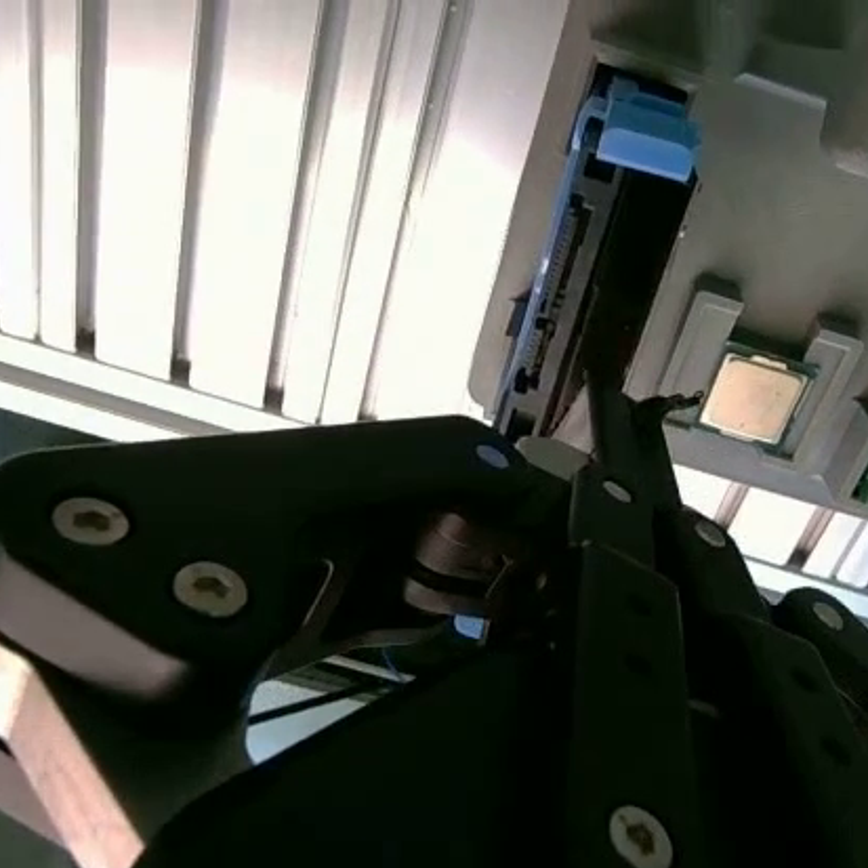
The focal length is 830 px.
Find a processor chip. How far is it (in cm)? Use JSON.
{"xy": [753, 398], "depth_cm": 31.3}
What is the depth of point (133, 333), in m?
0.34
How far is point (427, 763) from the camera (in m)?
0.07
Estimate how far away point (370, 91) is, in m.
0.29
